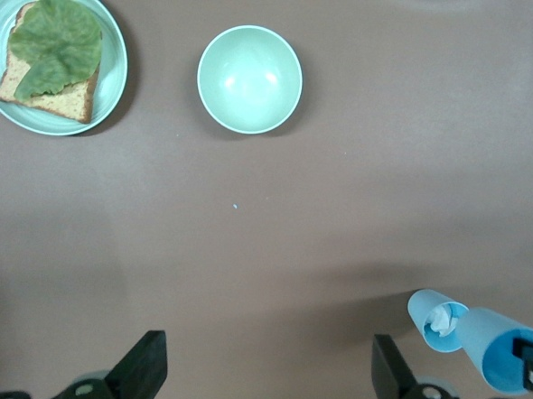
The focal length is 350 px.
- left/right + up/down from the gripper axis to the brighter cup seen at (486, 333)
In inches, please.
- You'd move 9.0 inches to the right and 3.3 inches down.
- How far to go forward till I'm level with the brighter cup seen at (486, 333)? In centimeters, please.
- The brighter cup seen at (486, 333): 22.1 centimeters.
